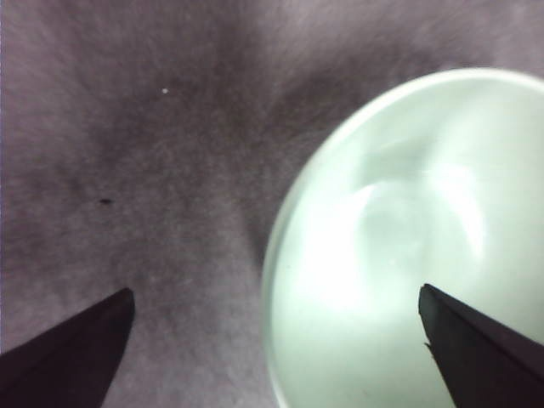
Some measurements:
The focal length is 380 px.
What margin of depth does the surface at (x=122, y=192) have over the surface at (x=522, y=355)? -> 6.9 centimetres
Work out how far the surface at (x=272, y=308) is from the camera's viewpoint. -> 11.9 centimetres
how much farther is the surface at (x=407, y=81) compared to the surface at (x=84, y=390) -> 7.2 centimetres
